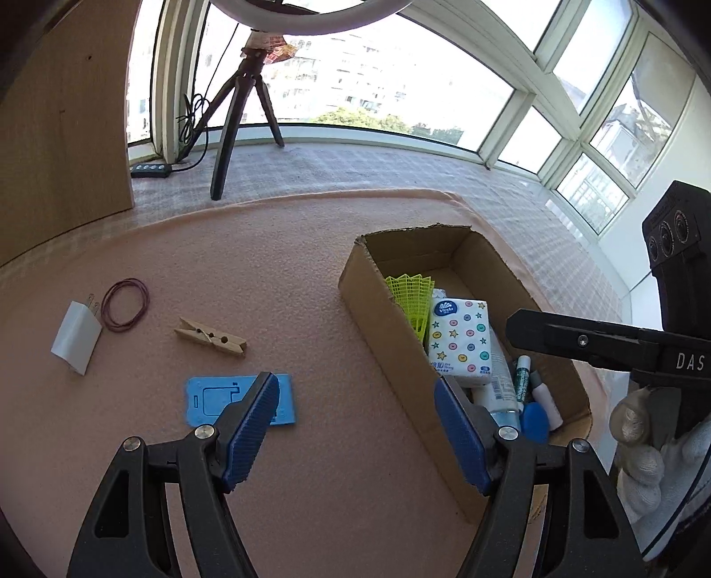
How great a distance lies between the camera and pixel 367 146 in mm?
520

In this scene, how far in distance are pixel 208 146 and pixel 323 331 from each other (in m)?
0.37

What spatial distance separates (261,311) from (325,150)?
36.8 cm

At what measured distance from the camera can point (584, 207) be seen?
41.92 inches

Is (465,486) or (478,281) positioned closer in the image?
(465,486)

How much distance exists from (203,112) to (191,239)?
20.2 centimetres

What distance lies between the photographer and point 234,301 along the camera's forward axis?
8.62 inches

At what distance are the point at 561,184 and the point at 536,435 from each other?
1.58 metres

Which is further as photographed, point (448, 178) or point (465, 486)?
point (448, 178)

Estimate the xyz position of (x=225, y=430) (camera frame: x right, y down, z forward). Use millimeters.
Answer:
(-41, 39, 71)

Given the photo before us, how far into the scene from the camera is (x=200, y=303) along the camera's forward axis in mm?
206

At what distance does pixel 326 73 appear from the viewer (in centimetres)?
37.4

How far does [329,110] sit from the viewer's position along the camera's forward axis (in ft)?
1.47

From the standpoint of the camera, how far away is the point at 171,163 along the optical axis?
0.999ft

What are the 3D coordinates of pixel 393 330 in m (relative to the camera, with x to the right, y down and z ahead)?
(0.025, 0.019, 0.193)

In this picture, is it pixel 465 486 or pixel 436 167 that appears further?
pixel 436 167

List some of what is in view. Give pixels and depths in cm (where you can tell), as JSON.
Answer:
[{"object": "white charger", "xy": [76, 336]}, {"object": "tripod", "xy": [233, 118], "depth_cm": 24.8}, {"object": "power strip", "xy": [151, 170], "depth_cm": 27.2}, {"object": "blue plastic card", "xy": [216, 400], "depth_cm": 16.4}, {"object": "blue cap", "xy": [536, 416], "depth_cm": 21.2}, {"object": "box", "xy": [382, 320], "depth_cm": 20.2}]

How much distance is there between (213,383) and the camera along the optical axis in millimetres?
170
